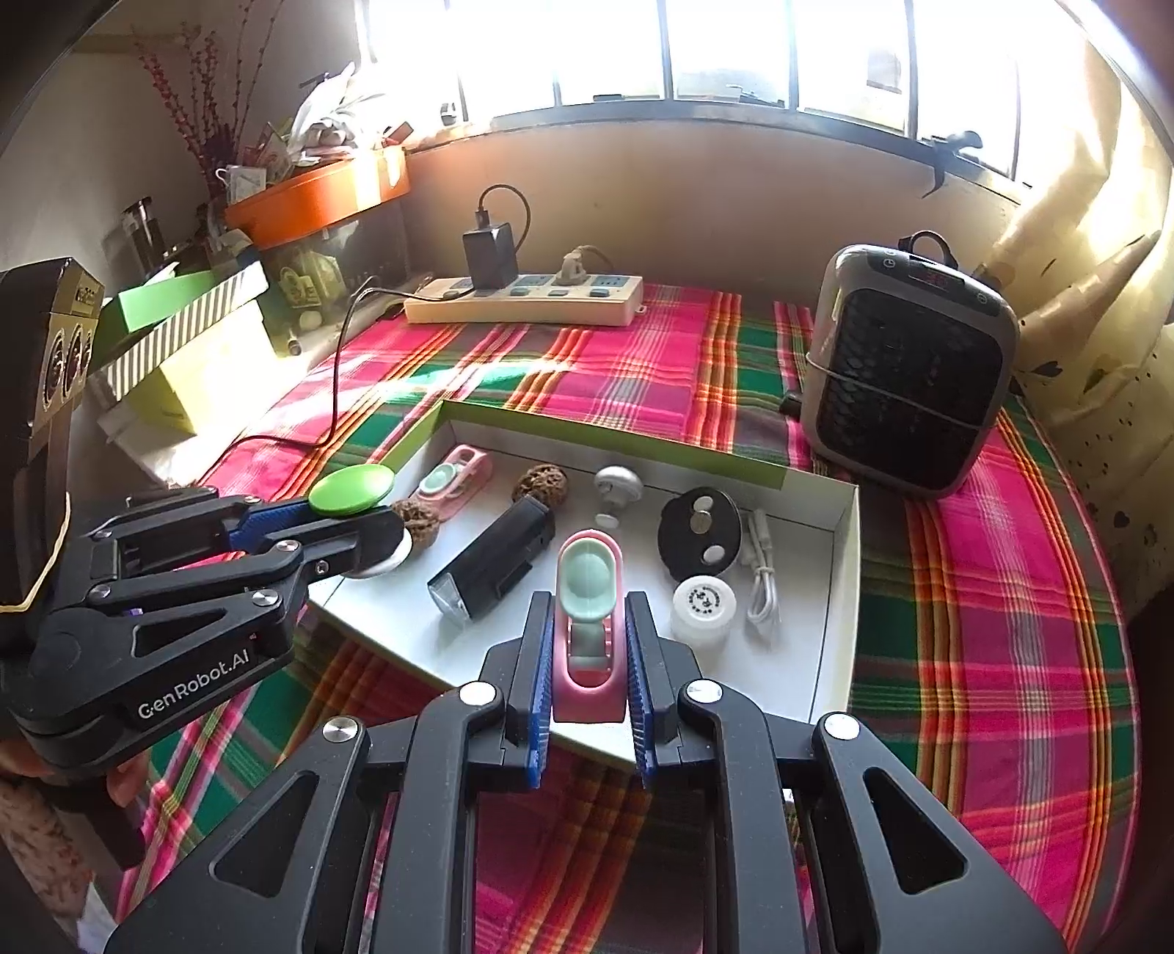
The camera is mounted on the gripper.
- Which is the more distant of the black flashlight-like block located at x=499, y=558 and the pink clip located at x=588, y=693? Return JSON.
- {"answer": "black flashlight-like block"}
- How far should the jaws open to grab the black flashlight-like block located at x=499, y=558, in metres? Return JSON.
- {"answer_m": 0.03}
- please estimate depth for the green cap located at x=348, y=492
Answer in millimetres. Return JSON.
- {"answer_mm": 143}
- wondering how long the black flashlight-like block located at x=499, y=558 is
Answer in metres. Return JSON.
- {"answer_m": 0.07}
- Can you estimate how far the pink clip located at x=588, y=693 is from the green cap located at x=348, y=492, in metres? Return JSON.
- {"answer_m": 0.11}
